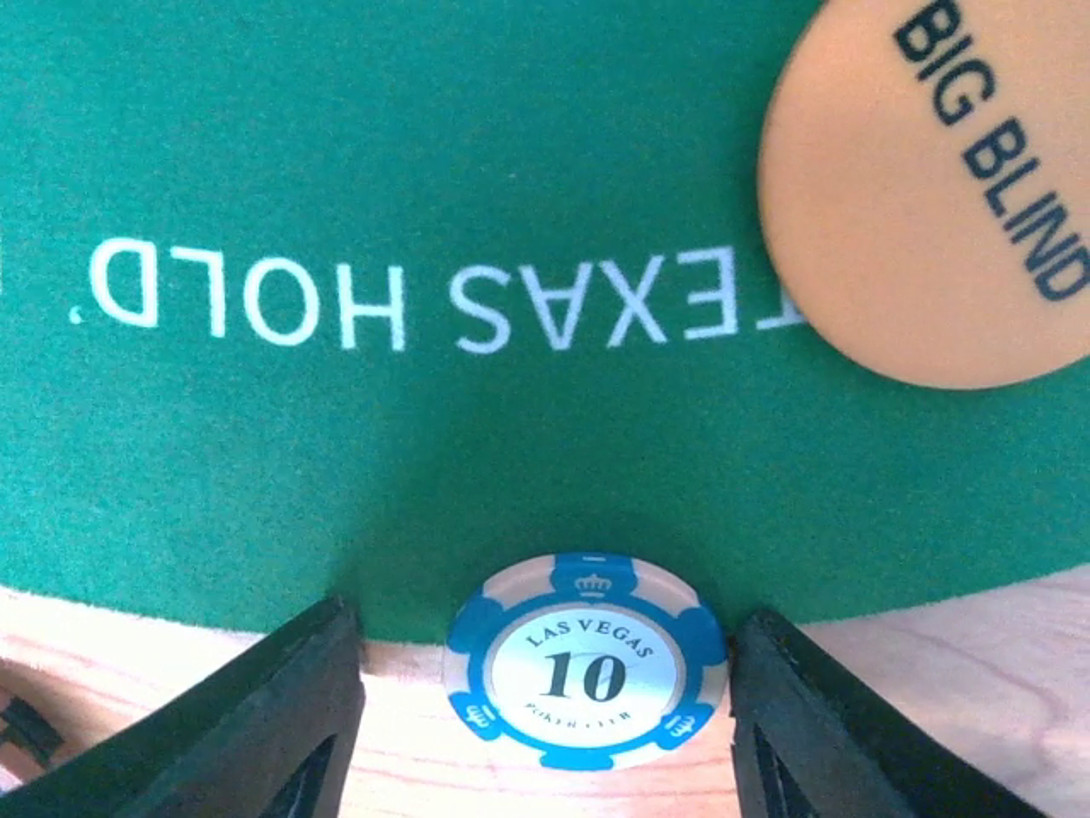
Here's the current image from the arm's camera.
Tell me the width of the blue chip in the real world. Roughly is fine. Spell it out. four centimetres
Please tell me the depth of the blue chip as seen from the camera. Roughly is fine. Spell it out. nine centimetres
